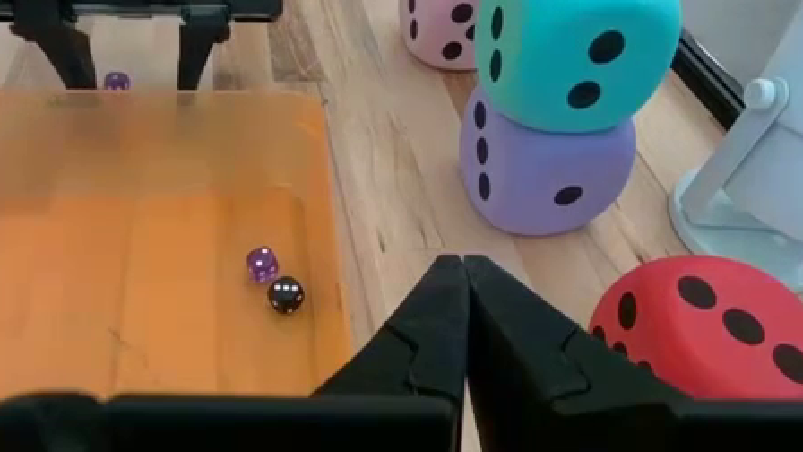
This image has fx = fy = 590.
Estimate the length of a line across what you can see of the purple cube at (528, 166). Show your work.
Physical size ≈ 10.2 cm
Endpoints: (459, 153), (625, 186)
Size in pixels = √((625 - 459)² + (186 - 153)²) = 169 px
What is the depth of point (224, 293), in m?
0.30
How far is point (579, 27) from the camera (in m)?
0.26
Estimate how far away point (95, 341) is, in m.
0.28
